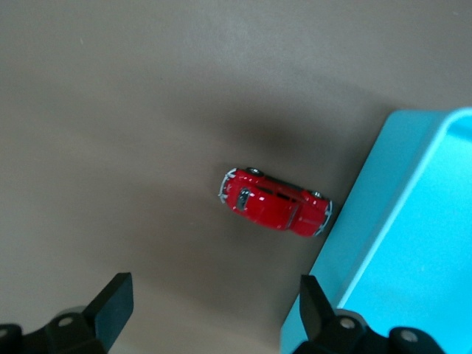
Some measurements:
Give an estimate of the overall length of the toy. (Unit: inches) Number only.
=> 4.6
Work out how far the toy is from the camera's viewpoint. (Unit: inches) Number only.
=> 10.6
